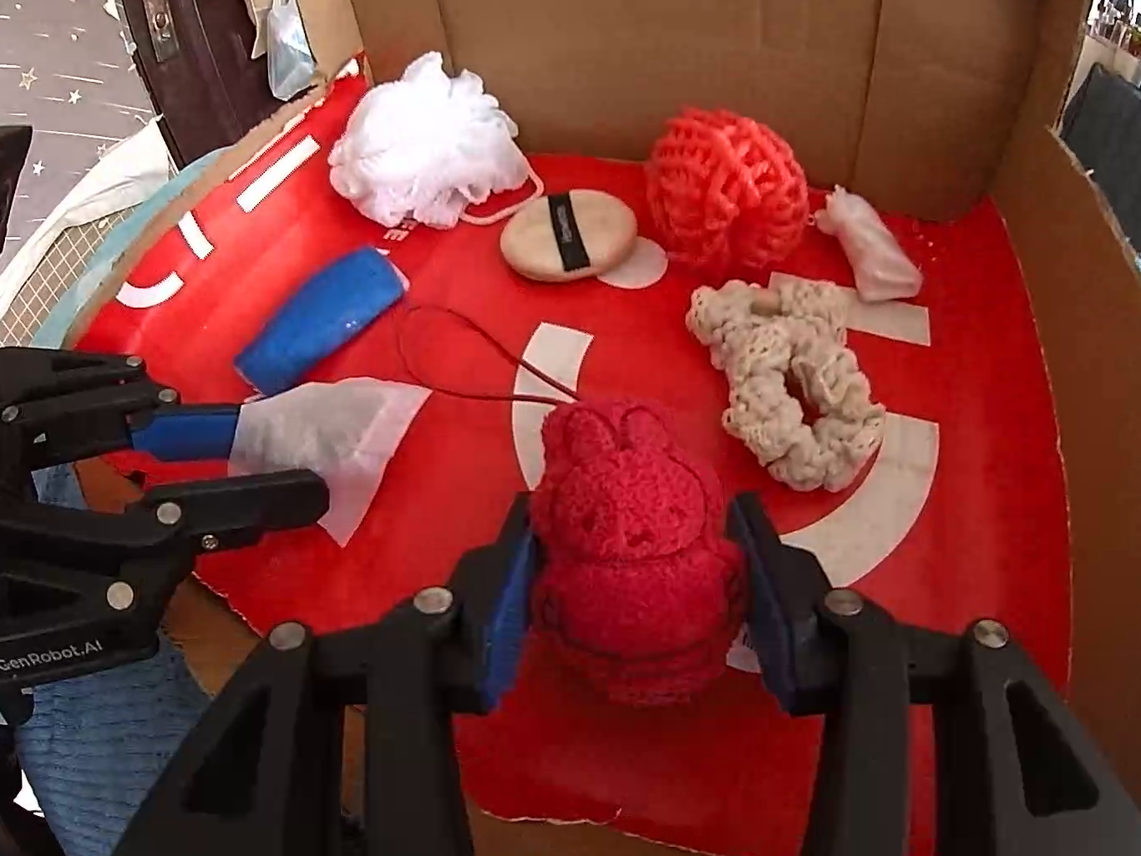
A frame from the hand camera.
### To put a marker next to the red crocheted bunny on the side farthest from the small white packet at (x=344, y=431), should it go on the left or right of the red crocheted bunny in the photo?
right

### Does the small white packet at (x=344, y=431) sit sideways between the white fluffy scrunchie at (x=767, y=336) and the image's left edge?
yes

### For an observer way out past the white fluffy scrunchie and the red crocheted bunny, facing the camera, which would be the background object, the red crocheted bunny or the white fluffy scrunchie?
the red crocheted bunny

### If pixel size alone were used to judge real size, would that method underestimate or overestimate the red crocheted bunny relative to the small white packet at (x=344, y=431)?
overestimate

